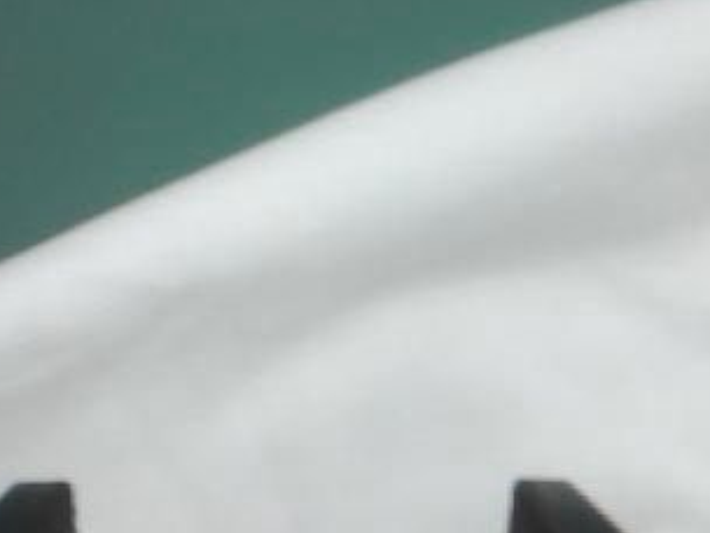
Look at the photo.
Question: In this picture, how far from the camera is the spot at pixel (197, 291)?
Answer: approximately 0.226 m

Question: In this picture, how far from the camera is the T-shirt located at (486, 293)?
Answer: approximately 0.243 m

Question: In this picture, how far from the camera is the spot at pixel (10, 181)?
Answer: approximately 0.230 m

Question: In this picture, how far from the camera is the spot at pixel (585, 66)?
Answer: approximately 0.264 m

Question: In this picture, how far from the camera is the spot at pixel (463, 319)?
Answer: approximately 0.240 m

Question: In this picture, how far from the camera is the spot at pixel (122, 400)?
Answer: approximately 0.217 m

